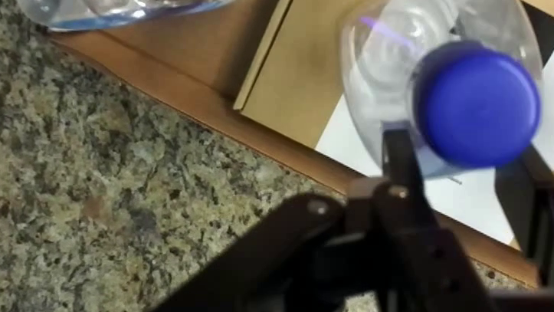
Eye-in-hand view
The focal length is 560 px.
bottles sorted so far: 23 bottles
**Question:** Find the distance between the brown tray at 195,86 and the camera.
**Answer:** Approx. 354 mm

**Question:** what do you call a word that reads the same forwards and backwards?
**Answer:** a palindrome

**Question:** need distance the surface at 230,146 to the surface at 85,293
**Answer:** Approx. 157 mm

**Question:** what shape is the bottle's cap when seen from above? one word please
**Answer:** round

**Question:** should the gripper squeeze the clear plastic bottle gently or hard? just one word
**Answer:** gently

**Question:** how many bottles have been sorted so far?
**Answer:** 23 bottles have been sorted so far.

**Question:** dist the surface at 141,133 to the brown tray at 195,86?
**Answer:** Approx. 56 mm

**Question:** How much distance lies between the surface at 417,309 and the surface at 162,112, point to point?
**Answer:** Approx. 310 mm

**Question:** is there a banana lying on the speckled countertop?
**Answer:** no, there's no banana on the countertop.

